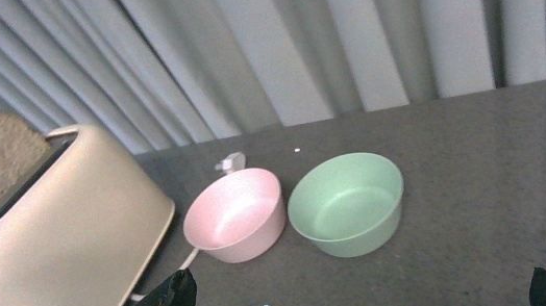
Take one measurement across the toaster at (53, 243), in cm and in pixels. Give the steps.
Physical size: about 15.9 cm
Endpoints: (0, 202), (125, 300)
Size in pixels = sqrt((125 - 0)^2 + (300 - 202)^2) = 159 px
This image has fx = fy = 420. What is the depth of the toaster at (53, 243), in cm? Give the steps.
Depth = focal length * physical size / size in pixels = 420 * 15.9 / 159 = 42.0 cm
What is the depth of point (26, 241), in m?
0.38
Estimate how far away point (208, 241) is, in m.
0.48
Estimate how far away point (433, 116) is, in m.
0.52
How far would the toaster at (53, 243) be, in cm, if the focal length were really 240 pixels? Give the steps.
Depth = focal length * physical size / size in pixels = 240 * 15.9 / 159 = 24.0 cm
